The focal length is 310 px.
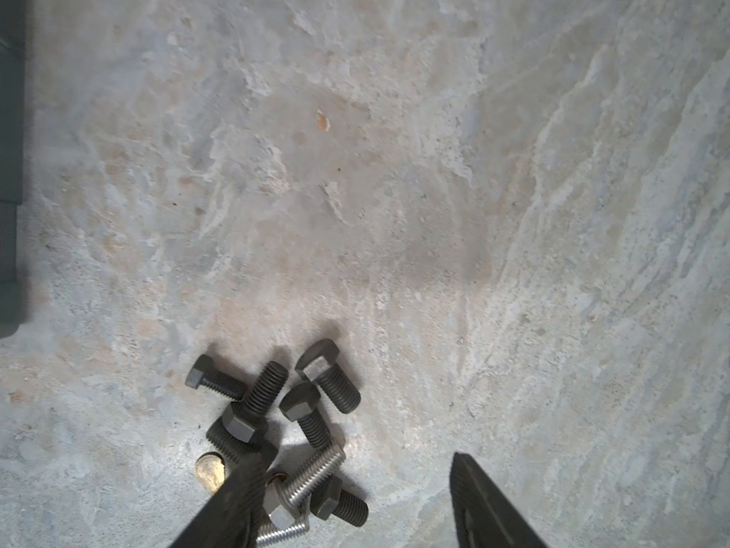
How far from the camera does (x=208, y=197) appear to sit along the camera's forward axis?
182 mm

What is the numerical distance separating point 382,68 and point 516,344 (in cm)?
17.5

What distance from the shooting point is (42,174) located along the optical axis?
17.5 cm

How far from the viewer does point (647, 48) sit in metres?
0.196

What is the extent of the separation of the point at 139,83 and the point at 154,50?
19mm

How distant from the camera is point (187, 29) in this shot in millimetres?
179

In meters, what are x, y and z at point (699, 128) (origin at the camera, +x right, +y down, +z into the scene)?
(0.201, -0.081, 0.199)

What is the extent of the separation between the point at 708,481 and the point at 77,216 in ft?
1.407

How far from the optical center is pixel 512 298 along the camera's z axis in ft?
0.637

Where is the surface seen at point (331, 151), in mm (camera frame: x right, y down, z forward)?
(-20, -67, 186)

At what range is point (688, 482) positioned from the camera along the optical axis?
20.3 centimetres

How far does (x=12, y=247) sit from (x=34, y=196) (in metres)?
0.030

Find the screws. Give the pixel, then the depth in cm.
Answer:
[293,413], 16.6 cm

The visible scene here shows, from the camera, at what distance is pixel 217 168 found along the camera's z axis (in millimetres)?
182

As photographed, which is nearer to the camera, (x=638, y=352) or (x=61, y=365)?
(x=61, y=365)

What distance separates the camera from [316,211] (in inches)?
7.32
